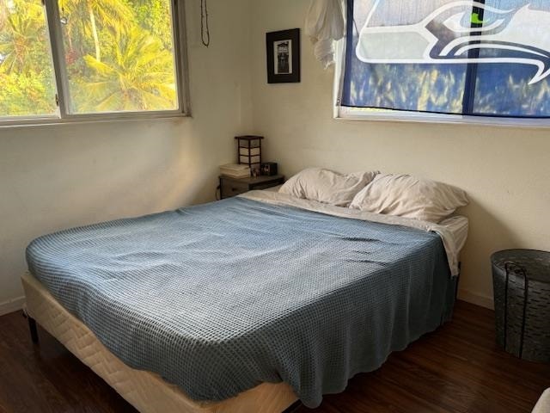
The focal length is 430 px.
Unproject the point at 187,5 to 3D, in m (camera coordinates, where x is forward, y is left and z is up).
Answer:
(3.26, 0.66, 1.51)

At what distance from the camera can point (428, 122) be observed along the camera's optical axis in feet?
8.98

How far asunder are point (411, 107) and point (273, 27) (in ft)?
4.49

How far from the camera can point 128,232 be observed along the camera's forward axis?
98.3 inches

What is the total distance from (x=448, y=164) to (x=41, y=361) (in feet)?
8.40

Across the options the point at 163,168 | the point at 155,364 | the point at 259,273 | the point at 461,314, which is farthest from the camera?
the point at 163,168

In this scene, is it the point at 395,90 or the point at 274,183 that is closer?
the point at 395,90

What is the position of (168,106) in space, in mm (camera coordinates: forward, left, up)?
(3340, 824, 771)

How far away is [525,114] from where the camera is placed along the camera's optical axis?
2334 millimetres

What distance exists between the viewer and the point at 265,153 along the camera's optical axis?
3.81 metres

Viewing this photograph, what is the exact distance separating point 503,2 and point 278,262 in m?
1.82

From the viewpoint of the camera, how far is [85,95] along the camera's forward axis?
289cm

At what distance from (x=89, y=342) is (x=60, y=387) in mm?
359

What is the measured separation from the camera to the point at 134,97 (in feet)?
10.3

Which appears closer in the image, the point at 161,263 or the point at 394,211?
the point at 161,263

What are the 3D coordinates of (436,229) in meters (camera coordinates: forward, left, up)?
(2.37, -0.88, -0.12)

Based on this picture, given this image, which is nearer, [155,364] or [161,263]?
[155,364]

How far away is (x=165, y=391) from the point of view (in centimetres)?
149

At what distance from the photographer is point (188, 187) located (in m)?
3.54

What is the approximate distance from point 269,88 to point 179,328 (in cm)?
261

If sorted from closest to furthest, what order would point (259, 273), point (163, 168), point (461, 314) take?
point (259, 273), point (461, 314), point (163, 168)

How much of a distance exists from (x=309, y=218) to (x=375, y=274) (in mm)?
843

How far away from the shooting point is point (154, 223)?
8.79 ft
